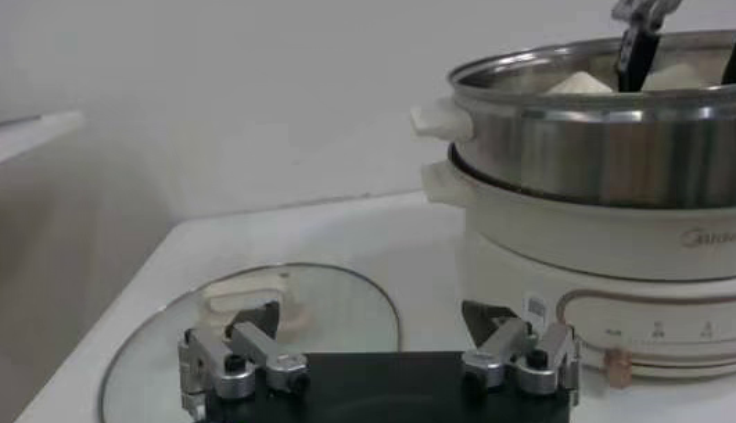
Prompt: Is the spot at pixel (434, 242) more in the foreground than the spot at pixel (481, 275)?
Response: no

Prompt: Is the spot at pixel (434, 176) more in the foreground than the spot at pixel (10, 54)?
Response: yes

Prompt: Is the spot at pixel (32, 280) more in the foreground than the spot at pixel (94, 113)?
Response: no

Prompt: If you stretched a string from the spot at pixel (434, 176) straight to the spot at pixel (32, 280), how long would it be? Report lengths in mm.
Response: 757 millimetres

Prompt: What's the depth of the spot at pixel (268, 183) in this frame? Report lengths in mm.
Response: 729 millimetres

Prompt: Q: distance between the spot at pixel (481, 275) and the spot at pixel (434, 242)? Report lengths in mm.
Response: 171 millimetres

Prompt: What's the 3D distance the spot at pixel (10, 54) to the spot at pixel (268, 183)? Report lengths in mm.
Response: 415 millimetres

